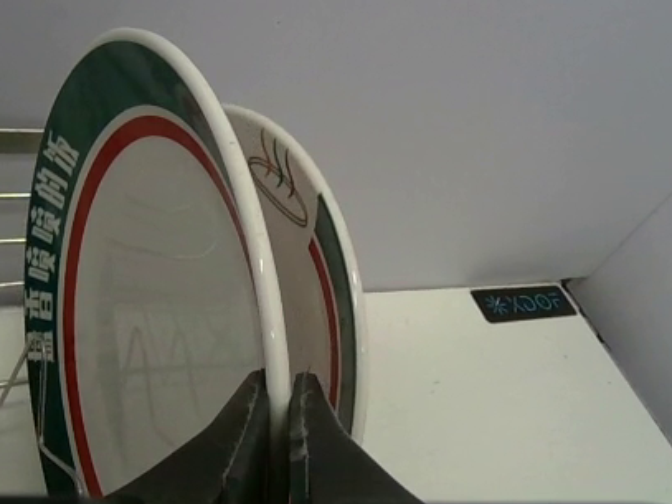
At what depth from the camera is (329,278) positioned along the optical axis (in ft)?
0.64

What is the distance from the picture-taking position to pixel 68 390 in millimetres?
238

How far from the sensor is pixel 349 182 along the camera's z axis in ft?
1.31

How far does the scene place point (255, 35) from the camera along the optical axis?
30.3cm

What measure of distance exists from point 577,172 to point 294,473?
44.5 cm

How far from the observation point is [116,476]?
0.21 meters

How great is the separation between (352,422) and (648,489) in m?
0.38

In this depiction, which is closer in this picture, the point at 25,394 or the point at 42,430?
the point at 42,430

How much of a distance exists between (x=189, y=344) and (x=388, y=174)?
0.24 metres

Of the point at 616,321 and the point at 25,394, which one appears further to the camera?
the point at 616,321

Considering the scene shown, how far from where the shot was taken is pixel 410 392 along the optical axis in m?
0.43

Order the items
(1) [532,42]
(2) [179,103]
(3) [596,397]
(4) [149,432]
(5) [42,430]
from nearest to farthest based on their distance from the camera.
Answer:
1. (2) [179,103]
2. (4) [149,432]
3. (5) [42,430]
4. (1) [532,42]
5. (3) [596,397]

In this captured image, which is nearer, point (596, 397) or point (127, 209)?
point (127, 209)

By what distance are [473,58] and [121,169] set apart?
22.5 cm

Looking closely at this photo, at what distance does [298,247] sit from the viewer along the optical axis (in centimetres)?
20.6

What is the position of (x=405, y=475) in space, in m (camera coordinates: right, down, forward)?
(0.042, 0.136, 0.387)

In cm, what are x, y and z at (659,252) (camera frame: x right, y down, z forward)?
(28.0, 0.1, 57.2)

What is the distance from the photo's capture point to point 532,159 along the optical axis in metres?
0.46

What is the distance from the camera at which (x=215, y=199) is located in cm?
17.9

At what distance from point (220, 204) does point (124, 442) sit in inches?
3.71

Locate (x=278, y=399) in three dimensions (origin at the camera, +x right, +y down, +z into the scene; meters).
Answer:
(-0.011, 0.028, 0.119)

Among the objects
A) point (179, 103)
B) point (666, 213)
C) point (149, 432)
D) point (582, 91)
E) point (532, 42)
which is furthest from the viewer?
point (666, 213)

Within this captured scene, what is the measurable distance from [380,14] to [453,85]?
73 millimetres
